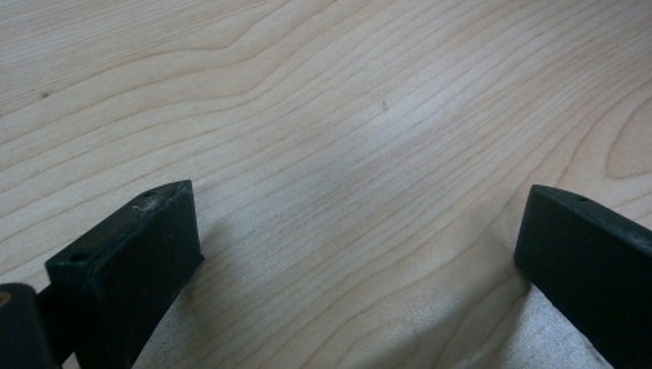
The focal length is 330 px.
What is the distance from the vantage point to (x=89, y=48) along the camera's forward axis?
0.428 feet

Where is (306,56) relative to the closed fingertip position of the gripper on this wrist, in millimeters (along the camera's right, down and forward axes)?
(-17, -57, 16)

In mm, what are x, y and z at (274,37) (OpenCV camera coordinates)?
(-21, -59, 133)

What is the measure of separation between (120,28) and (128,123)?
0.162 feet

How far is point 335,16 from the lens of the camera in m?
0.139

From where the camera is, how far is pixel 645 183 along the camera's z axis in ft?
0.348

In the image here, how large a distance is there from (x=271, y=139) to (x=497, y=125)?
0.257 feet

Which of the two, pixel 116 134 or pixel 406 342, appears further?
pixel 116 134

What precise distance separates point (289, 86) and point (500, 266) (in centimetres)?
9.1

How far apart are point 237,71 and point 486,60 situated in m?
0.096

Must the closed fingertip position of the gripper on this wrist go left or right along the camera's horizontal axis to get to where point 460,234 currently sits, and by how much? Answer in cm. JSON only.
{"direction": "right", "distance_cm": 3.0}

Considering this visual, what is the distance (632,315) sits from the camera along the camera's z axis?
59 millimetres

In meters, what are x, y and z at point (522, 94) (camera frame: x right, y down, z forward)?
(0.072, -0.033, 0.121)

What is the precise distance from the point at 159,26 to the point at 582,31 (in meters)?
0.173

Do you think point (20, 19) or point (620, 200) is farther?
point (20, 19)

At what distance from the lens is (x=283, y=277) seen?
0.094 meters

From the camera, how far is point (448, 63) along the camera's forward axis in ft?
0.418

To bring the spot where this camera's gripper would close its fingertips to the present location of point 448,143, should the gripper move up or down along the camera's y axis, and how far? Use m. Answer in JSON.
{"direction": "up", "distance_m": 0.021}

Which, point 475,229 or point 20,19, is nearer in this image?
point 475,229

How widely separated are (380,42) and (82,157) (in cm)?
11.5

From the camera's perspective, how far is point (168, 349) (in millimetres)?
86

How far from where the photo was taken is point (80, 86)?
0.122 meters

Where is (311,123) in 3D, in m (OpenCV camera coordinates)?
(-0.005, -0.021, 0.116)

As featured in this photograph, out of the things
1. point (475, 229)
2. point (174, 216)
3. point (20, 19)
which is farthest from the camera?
point (20, 19)

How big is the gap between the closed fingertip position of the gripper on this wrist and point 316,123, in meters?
0.032

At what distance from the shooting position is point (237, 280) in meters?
0.093

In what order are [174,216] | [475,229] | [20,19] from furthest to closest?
1. [20,19]
2. [475,229]
3. [174,216]
